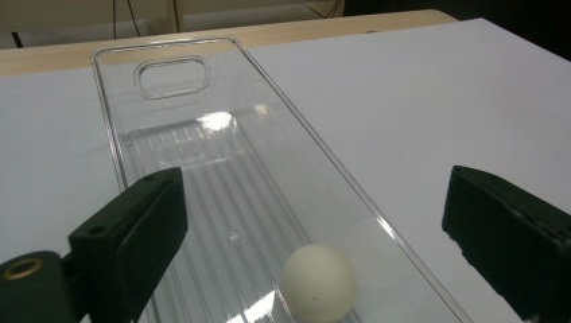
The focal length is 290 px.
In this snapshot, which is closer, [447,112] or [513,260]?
[513,260]

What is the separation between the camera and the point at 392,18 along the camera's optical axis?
0.550 metres

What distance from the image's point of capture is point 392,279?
13.5cm

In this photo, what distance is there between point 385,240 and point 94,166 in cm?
20.7

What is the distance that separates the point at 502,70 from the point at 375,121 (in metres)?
0.271

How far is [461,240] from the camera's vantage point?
0.077 meters

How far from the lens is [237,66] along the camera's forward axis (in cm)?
22.9

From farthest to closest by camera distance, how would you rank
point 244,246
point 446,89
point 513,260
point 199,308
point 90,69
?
1. point 446,89
2. point 90,69
3. point 244,246
4. point 199,308
5. point 513,260

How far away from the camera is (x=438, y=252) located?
20.7cm

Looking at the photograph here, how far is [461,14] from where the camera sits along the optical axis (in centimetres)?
96.7

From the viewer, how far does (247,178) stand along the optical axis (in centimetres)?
22.7

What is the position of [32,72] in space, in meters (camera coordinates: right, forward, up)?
(-0.267, 0.307, 0.095)

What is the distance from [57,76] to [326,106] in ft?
0.864

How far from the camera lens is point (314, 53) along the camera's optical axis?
37.6 centimetres

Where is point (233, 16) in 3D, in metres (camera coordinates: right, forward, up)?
(-0.284, 1.586, 0.792)

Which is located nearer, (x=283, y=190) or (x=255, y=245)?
(x=255, y=245)

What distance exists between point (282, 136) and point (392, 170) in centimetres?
11.4
